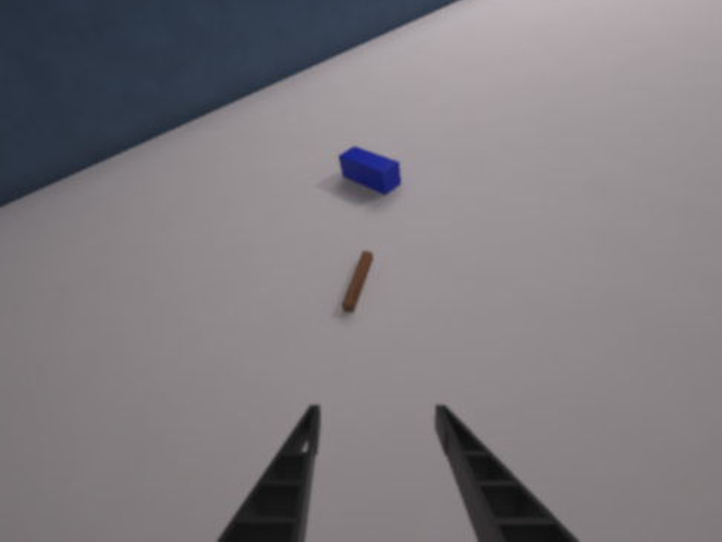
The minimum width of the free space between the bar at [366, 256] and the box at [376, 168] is 0.116 m.
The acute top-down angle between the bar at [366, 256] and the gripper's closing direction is 73 deg.
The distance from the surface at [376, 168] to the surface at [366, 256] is 0.137 m.
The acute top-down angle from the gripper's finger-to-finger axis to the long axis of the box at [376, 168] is 47 deg.
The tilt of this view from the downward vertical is 45 deg.
